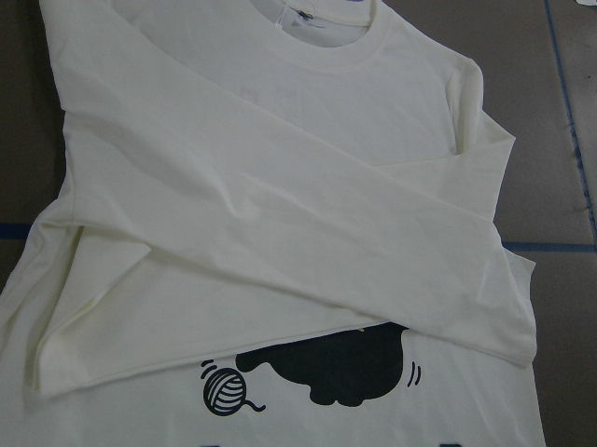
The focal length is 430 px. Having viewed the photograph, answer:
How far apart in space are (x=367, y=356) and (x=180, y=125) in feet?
0.784

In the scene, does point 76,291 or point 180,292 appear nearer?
point 76,291

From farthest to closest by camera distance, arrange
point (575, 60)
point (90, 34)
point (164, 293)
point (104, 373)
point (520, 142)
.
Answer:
point (575, 60) → point (520, 142) → point (90, 34) → point (164, 293) → point (104, 373)

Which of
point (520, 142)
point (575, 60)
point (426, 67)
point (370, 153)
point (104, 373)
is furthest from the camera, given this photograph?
point (575, 60)

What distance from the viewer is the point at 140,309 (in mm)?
288

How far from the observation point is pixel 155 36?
0.341 meters

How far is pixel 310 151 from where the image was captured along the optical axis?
38.2cm

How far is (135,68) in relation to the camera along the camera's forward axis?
0.327 m

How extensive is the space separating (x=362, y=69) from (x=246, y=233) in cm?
21.9

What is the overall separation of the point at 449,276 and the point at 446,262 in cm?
1.3

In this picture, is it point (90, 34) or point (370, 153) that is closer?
point (90, 34)

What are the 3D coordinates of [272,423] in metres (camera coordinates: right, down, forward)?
(-0.019, 0.142, 0.311)

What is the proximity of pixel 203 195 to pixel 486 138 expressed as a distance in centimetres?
33.1

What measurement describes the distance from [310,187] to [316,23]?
17.1 centimetres

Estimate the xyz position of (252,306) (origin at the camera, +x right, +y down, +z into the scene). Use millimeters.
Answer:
(-35, 60, 323)

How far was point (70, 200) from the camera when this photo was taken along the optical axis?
0.918 feet

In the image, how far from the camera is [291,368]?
328 millimetres

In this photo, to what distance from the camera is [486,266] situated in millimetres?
432

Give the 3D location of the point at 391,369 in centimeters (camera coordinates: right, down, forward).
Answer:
(7.8, 12.1, 36.7)

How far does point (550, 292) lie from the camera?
19.30 inches

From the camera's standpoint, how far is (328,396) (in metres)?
0.336

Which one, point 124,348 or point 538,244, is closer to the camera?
point 124,348

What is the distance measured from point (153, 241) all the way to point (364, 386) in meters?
0.201
